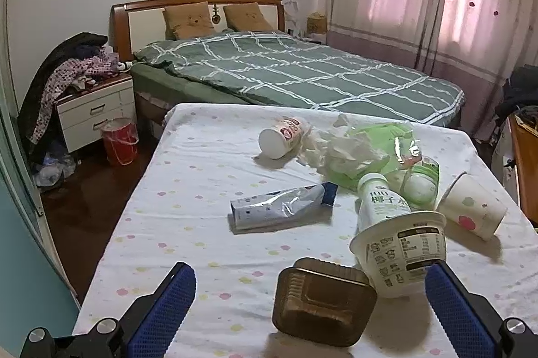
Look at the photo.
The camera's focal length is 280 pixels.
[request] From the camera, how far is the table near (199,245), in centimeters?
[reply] 27.2 centimeters.
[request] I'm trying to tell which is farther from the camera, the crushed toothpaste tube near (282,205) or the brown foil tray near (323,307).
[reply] The crushed toothpaste tube.
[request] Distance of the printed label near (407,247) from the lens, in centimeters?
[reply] 21.0 centimeters.
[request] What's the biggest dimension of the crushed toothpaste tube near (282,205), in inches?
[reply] 4.8 inches.
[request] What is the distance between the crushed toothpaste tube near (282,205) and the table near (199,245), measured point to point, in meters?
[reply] 0.100 meters.
